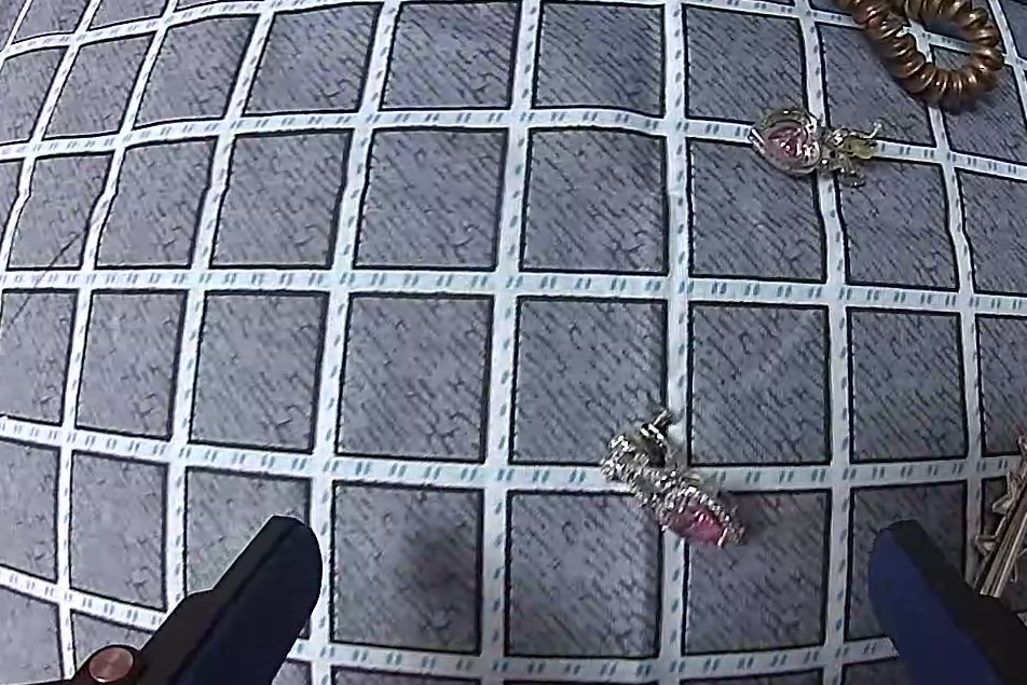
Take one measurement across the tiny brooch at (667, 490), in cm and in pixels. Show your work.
Physical span ≈ 3.0 cm
Edges: (628, 427), (701, 543)
Span in pixels = √((701 − 628)² + (543 − 427)²) = 137 px
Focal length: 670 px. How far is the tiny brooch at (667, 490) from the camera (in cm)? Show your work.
Depth = focal length × physical span ÷ span in pixels = 670 × 3.0 ÷ 137 = 14.7 cm
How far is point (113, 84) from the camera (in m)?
0.155
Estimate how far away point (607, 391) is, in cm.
14.6
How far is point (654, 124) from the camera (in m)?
0.160
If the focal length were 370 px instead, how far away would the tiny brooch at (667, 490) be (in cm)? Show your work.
Depth = focal length × physical span ÷ span in pixels = 370 × 3.0 ÷ 137 = 8.1 cm
